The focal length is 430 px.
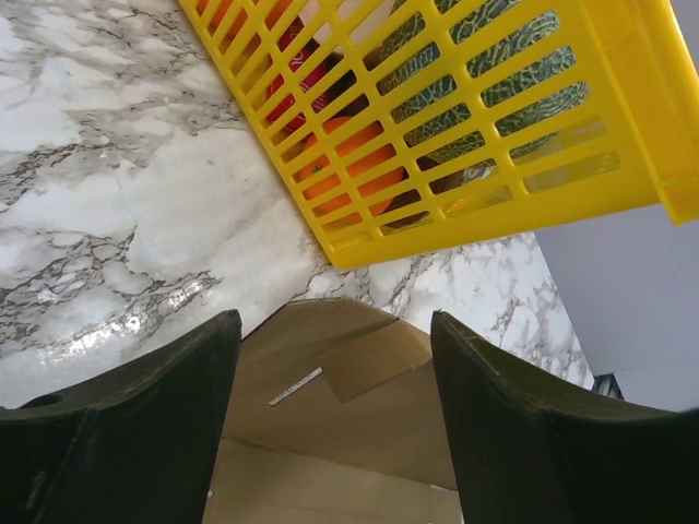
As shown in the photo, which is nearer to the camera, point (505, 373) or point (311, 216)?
point (505, 373)

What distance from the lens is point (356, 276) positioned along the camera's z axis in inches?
14.13

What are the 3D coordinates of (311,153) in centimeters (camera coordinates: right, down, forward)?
(-2.7, -7.5, 28.2)

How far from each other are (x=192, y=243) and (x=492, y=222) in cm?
17.6

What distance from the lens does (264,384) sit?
0.675 ft

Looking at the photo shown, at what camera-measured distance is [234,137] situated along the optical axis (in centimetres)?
30.7

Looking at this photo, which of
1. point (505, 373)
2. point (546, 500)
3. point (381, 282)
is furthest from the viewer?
point (381, 282)

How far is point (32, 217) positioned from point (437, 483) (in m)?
0.335

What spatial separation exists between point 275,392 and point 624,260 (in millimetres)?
648

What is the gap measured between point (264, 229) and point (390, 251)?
0.091 m

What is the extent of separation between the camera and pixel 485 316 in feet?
1.627

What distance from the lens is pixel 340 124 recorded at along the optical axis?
26.5 centimetres

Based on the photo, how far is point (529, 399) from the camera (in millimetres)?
74

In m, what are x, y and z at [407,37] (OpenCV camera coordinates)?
(0.028, -0.115, 0.213)

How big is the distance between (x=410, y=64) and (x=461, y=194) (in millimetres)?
72

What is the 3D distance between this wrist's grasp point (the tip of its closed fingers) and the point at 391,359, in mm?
38

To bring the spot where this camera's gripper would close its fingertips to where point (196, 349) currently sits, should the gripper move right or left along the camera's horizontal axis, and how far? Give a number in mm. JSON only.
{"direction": "left", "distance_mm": 33}

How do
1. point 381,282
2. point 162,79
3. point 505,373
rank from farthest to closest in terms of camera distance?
point 381,282 → point 162,79 → point 505,373

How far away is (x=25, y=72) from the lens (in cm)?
22.1

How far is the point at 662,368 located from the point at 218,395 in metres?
0.782

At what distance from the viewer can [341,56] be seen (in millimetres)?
246

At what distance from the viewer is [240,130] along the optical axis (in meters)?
0.313

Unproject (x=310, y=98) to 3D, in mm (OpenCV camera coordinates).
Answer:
(-26, -103, 261)

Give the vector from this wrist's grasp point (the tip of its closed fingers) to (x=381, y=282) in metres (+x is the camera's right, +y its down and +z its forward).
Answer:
(0.032, -0.005, 0.230)

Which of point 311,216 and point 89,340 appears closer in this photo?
point 89,340

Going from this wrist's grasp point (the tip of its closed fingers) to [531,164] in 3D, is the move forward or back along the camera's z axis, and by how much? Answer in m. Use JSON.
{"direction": "forward", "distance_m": 0.053}

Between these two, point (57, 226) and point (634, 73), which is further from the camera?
point (57, 226)
